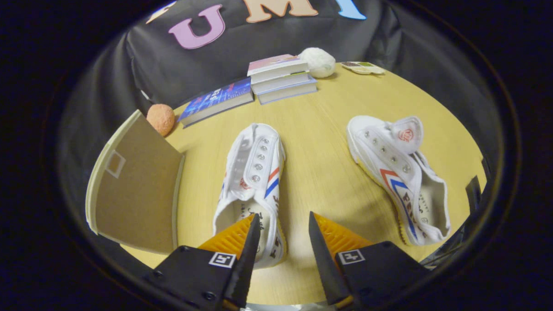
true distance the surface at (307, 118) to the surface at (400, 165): 22.9cm
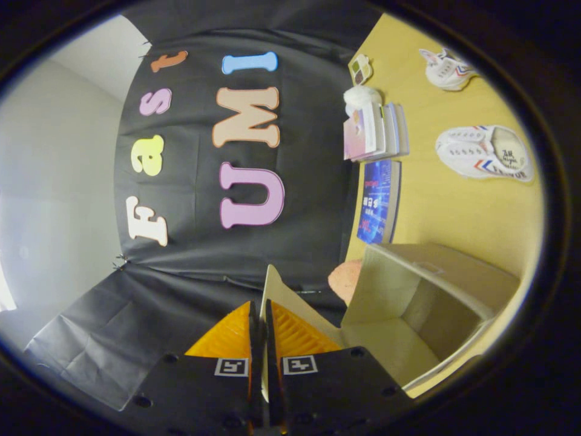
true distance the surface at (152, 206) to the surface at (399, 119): 119.1cm
